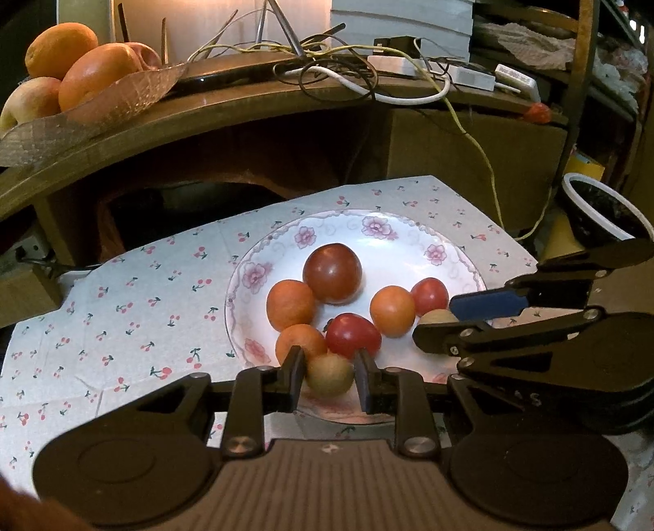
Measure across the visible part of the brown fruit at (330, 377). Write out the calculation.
Actual size ~ 2.2 cm
Edge pixels: (321, 355), (338, 395)
Size in pixels = sqrt((338 - 321)**2 + (395 - 355)**2) = 43 px
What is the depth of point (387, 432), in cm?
16.5
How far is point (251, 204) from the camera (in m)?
0.363
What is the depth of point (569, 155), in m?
0.475
